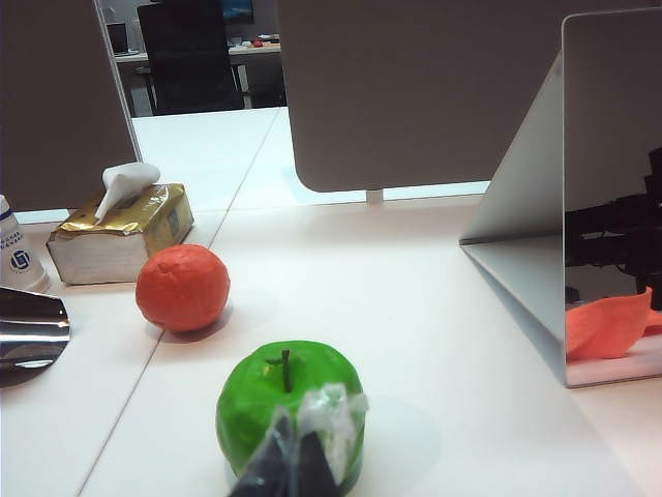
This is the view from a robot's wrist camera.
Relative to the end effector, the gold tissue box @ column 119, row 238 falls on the left.
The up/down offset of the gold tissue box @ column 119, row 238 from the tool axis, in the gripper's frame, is 14 centimeters down.
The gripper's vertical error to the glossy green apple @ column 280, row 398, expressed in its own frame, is 10 centimeters down.
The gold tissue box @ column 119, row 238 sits 46 centimeters from the camera.
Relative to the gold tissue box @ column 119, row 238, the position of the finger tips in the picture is lower.
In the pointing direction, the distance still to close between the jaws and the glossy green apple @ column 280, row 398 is 11 centimeters.
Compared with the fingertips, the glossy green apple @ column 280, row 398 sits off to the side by 2 centimeters left.
